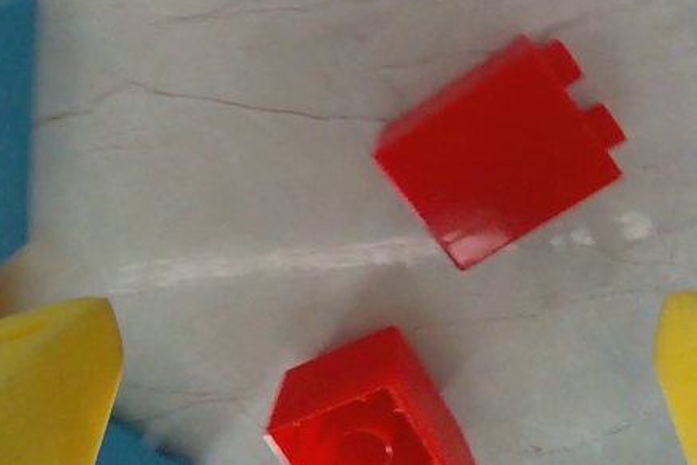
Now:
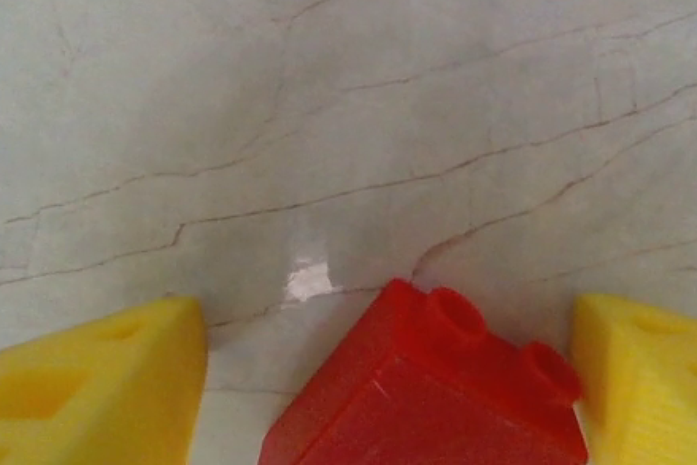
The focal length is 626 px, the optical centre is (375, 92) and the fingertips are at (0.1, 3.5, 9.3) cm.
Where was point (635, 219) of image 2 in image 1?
out of view
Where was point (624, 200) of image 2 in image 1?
[691, 8]
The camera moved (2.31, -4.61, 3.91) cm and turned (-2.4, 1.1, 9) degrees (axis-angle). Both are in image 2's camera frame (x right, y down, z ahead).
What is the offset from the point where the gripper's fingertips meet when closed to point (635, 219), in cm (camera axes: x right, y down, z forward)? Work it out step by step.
Match in image 1: out of view, so can't triangulate
Depth ~ 8.6 cm
Right of the camera = (x - centre x) * depth / focal length = (635 - 375) * 8.6 / 626 = 3.6 cm
Down from the camera = (y - centre y) * depth / focal length = (219 - 92) * 8.6 / 626 = 1.7 cm
From the fingertips = (right, down, depth) - fingertips = (3.6, 1.7, 8.6) - (0.1, 3.5, 9.3) = (3.5, -1.8, -0.7) cm
If I closed now, would that point be between the fingertips? maybe
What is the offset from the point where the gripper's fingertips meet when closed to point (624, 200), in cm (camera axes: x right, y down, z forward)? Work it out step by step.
Match in image 1: (691, 8)
Lens distortion: small
Corrected for the turn = (691, 8) rotated by (2.4, -1.1, -9) degrees = (660, -65)
Parallax in y = -65 - 200 = -265 px
Pixels from centre = -65 - 92 = -157 px
Depth = (focal length * move down - pixels from centre * move ahead) / parallax = (626 * (-4.61) - (-157) * 3.91) / (-265) = (-2885.86 - (-613.87)) / (-265) = -2271.99 / (-265) = 8.6 cm
Right of the camera = (x - centre x) * depth / focal length = (624 - 375) * 8.6 / 626 = 3.4 cm
Down from the camera = (y - centre y) * depth / focal length = (200 - 92) * 8.6 / 626 = 1.5 cm
From the fingertips = (right, down, depth) - fingertips = (3.4, 1.5, 8.6) - (0.1, 3.5, 9.3) = (3.3, -2.0, -0.7) cm
If I closed now, would that point be between the fingertips? no
